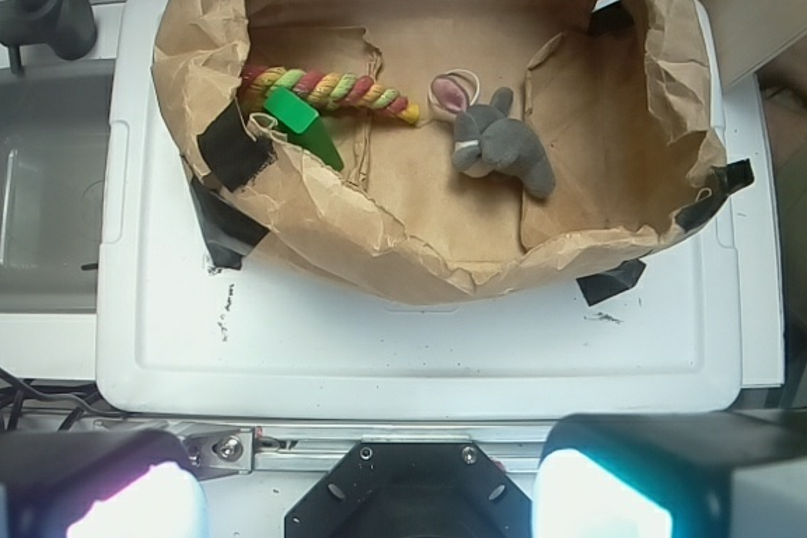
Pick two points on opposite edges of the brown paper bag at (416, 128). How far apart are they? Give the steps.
Physical size ≈ 23.5 cm
Edges: (170, 128), (711, 128)
Apparent size = 711 - 170 = 541 px
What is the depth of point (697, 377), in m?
0.280
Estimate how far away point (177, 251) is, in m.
0.297
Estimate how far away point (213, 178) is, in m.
0.187
